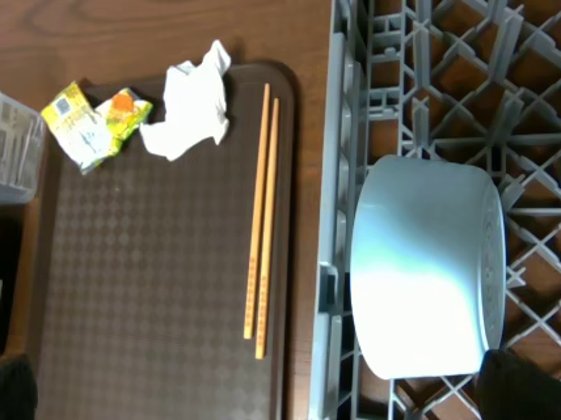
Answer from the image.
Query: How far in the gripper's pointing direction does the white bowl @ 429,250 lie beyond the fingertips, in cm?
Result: Approx. 8.3 cm.
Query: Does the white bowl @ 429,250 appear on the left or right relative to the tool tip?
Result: From what I can see, right.
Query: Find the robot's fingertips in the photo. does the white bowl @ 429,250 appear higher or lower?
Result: In the photo, the white bowl @ 429,250 appears higher than the robot's fingertips.
